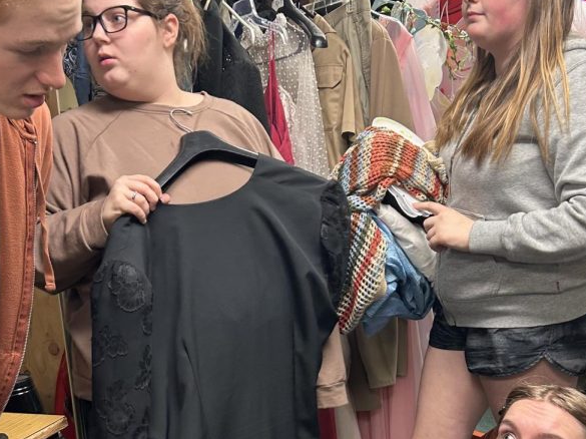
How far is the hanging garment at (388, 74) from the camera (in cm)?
278.1
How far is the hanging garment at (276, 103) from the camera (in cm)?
250.4
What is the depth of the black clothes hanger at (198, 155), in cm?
175.0
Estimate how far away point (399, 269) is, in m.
2.105
